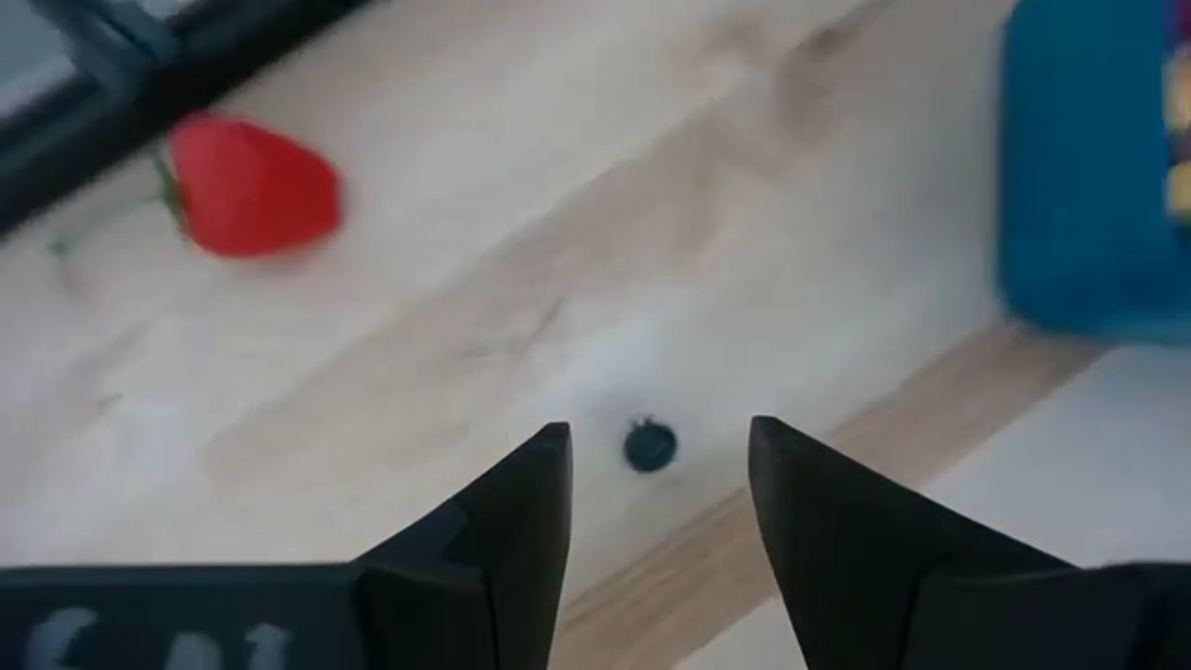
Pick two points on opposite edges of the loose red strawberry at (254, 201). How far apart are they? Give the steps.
True size ~ 3.7 cm
Edges: (254, 123), (254, 257)
Size in the image = 257 - 123 = 134 px
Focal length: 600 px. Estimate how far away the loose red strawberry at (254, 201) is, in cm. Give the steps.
Distance from the camera = focal length * true size / size in the image = 600 * 3.7 / 134 = 16.6 cm
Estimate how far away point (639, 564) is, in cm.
17.4
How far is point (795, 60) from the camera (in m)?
0.197
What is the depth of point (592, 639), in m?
0.171
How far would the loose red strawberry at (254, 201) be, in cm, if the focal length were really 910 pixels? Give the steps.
Distance from the camera = focal length * true size / size in the image = 910 * 3.7 / 134 = 25.1 cm
